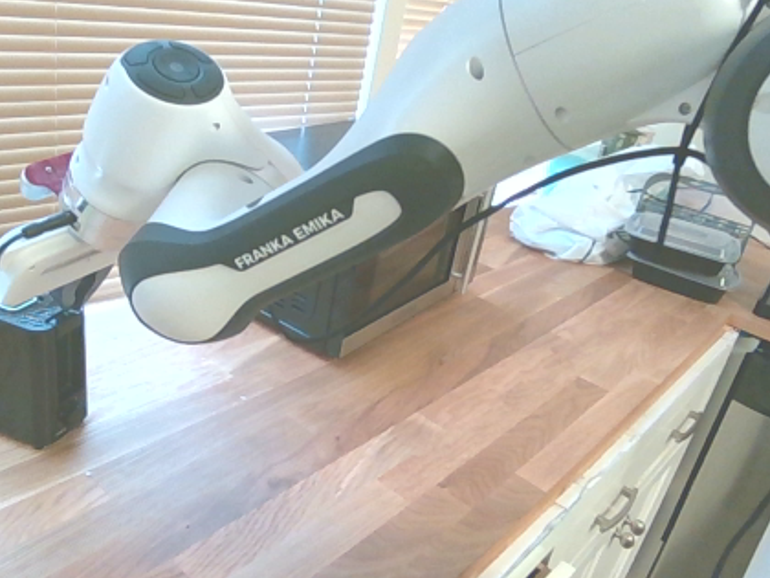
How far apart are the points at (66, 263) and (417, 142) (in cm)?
36.3
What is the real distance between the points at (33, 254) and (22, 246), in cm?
1.0
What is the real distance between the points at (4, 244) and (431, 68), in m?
0.356
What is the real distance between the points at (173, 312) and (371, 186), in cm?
16.7
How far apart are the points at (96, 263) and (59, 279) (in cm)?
3.7
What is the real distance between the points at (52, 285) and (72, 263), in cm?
3.1
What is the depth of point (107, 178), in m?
0.544
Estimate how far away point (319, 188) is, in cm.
41.2
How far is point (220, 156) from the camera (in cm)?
52.9
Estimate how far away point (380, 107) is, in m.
0.408
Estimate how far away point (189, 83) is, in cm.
49.9
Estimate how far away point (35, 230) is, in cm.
57.1
